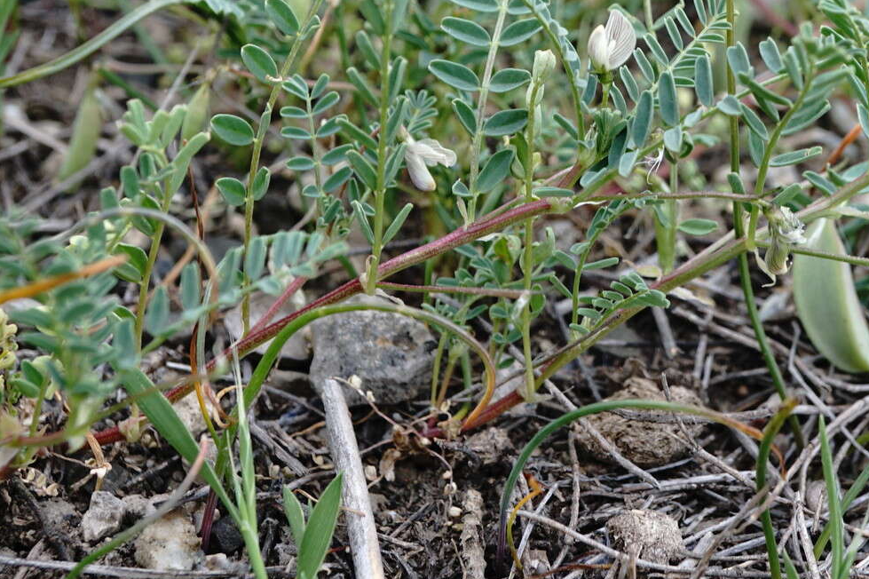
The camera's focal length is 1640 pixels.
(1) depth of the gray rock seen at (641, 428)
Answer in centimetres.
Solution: 27.6
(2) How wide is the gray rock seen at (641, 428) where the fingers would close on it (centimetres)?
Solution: 1.5
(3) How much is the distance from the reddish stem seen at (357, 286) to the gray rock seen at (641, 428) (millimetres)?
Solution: 57
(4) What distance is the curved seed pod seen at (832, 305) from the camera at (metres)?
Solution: 0.285
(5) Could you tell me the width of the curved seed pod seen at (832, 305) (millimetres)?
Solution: 11
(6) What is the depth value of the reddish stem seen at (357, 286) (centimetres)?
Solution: 25.0
